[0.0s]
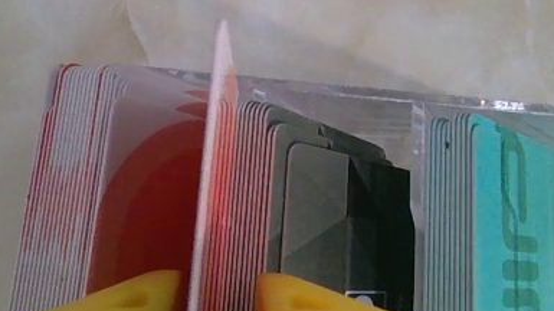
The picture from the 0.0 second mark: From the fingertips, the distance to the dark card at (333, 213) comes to 1.3 inches.
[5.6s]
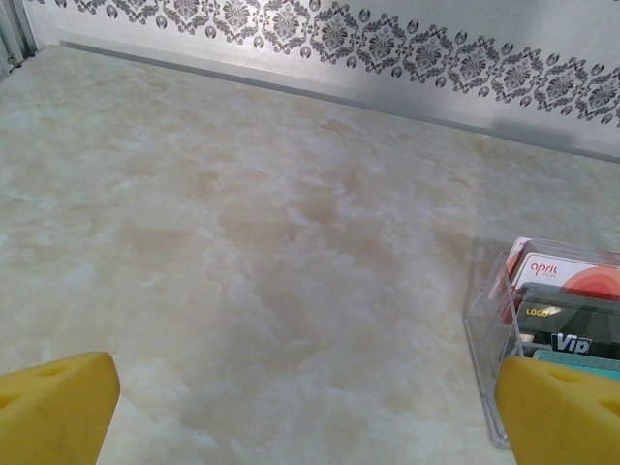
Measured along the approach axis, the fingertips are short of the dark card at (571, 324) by 5.3 inches.
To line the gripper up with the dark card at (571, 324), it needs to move 7.0 inches to the right.
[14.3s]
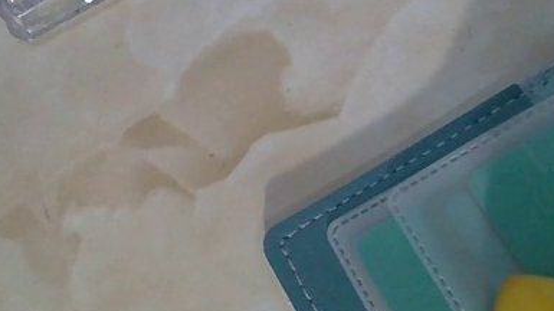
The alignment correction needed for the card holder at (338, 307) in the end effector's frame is 0.8 inches to the right and 0.3 inches down.
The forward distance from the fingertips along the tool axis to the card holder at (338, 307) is 0.2 inches.
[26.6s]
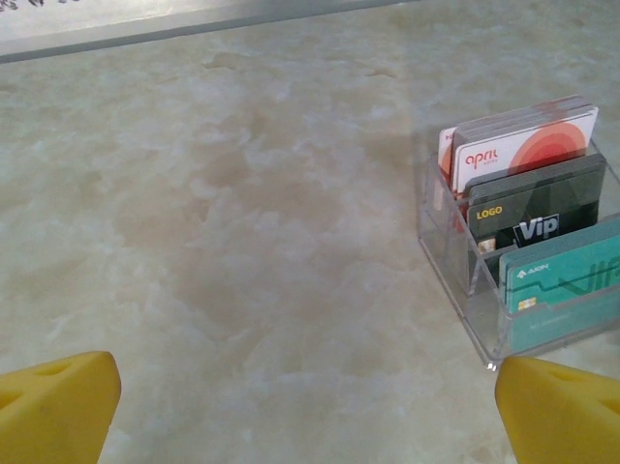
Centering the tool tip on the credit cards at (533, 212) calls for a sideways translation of 5.0 inches to the right.
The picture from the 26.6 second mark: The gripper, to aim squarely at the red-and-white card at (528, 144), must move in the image up.
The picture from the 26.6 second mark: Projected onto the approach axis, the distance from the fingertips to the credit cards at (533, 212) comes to 5.1 inches.
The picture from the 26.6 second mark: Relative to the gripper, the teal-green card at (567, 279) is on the right.
